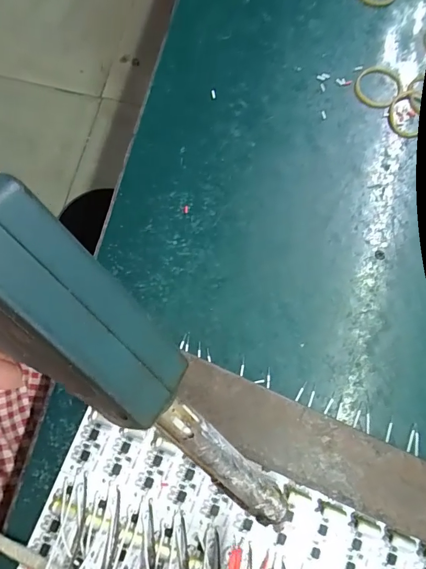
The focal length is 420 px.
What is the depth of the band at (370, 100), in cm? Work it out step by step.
Edge pixels: (353, 87), (402, 87)
Actual size ≈ 3.0 cm
Size in the image = 402 − 353 = 49 px
Depth = focal length × actual size ÷ size in the image = 420 × 3.0 ÷ 49 = 25.7 cm
